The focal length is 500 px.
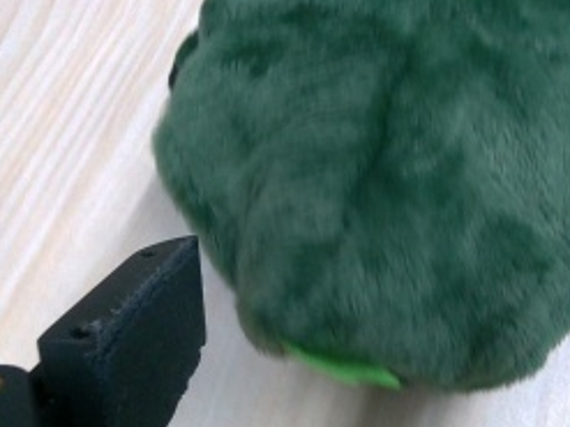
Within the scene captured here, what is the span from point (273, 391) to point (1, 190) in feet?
0.430

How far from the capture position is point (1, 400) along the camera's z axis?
0.213 ft

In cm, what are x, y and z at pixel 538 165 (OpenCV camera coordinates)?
(6.1, -1.2, 11.5)

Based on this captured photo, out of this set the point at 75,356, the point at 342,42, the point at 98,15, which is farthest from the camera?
the point at 98,15

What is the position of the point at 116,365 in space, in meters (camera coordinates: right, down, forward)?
(-0.022, 0.021, 0.070)

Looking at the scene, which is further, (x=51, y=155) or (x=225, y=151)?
(x=51, y=155)

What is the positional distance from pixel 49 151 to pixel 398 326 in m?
0.164

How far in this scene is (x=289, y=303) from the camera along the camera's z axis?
4.38 inches

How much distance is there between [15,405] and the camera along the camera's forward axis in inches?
2.51

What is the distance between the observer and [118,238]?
19.3 centimetres

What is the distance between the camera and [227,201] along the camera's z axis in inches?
5.71

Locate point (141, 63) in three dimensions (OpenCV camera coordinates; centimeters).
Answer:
(-5.9, -6.3, 22.2)

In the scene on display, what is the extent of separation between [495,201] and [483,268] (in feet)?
0.052

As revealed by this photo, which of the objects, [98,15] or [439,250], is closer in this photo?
[439,250]

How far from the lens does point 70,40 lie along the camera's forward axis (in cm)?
23.2

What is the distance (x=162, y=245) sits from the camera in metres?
0.095

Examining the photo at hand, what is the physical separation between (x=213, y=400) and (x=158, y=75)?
133mm

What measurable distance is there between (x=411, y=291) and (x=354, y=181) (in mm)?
28

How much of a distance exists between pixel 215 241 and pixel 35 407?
8.8 centimetres

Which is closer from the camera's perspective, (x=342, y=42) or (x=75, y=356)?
(x=75, y=356)

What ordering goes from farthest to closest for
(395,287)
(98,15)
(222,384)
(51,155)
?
1. (98,15)
2. (51,155)
3. (222,384)
4. (395,287)

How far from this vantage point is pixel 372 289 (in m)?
0.108

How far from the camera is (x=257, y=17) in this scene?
15.1 cm
